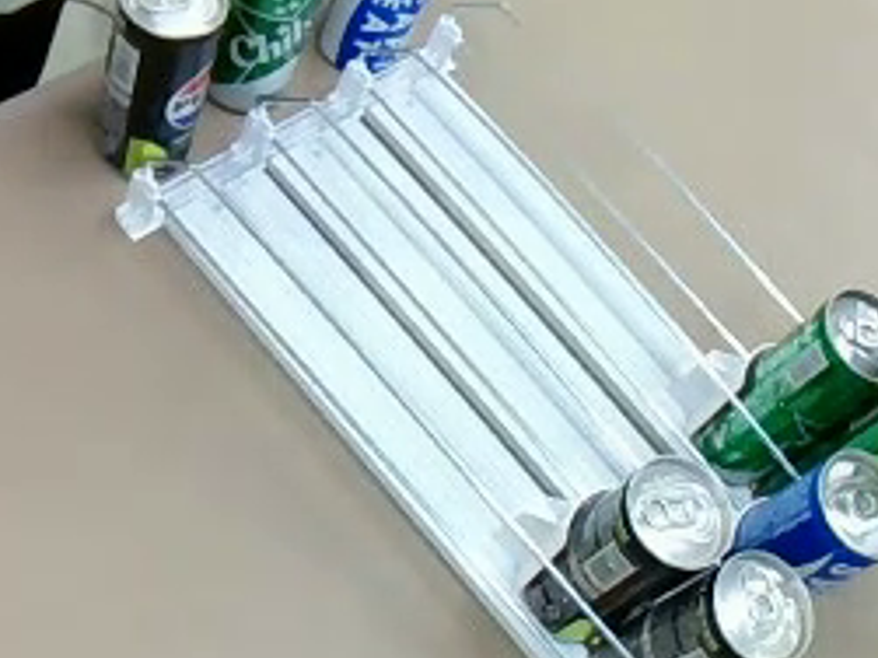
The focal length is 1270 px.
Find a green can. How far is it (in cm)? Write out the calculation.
Position in the image: (813, 386)
Edge pixels: (766, 350), (848, 432)
Span in pixels = sqrt((848 - 766)^2 + (432 - 350)^2) = 116 px
Physical span: about 5.8 cm
Depth = focal length * physical span / span in pixels = 1270 * 5.8 / 116 = 63.5 cm
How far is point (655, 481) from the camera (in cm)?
52.7
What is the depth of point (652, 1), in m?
0.835
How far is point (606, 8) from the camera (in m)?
0.817
